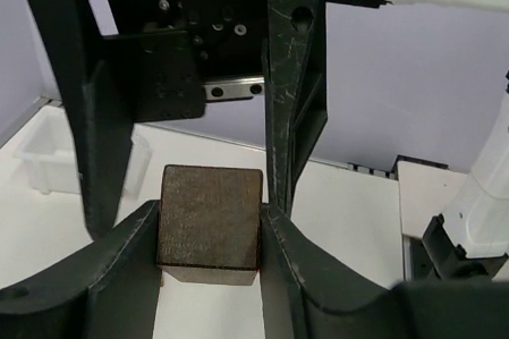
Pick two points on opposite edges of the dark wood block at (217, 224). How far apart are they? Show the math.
Actual size ≈ 2.8 cm
Edges: (159, 222), (260, 227)
Size in the image = √((260 - 159)² + (227 - 222)²) = 101 px
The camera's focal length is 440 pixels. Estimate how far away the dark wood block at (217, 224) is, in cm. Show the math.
Distance from the camera = focal length · actual size / size in the image = 440 · 2.8 / 101 = 12.2 cm
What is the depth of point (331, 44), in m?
0.719
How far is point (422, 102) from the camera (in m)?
0.748
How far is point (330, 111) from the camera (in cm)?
79.8
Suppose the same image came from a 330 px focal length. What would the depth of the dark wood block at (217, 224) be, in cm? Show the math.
Distance from the camera = focal length · actual size / size in the image = 330 · 2.8 / 101 = 9.1 cm
